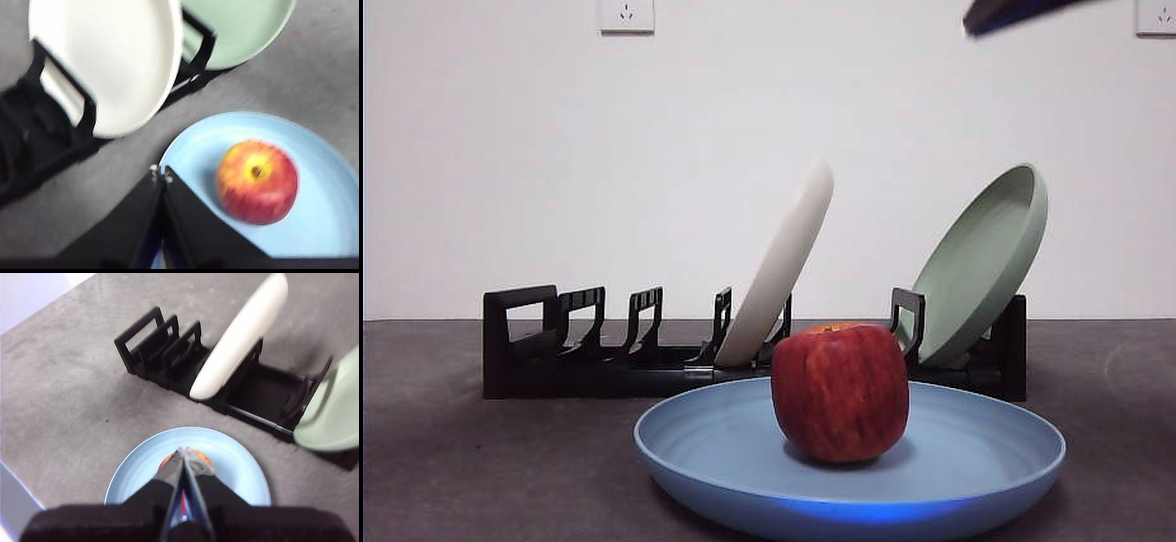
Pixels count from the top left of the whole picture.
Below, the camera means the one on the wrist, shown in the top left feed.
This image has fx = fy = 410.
[INFO] the apple at pixel column 255, row 182_width: 6.9 centimeters
[INFO] camera-to-apple at pixel column 255, row 182 distance: 34.5 centimeters
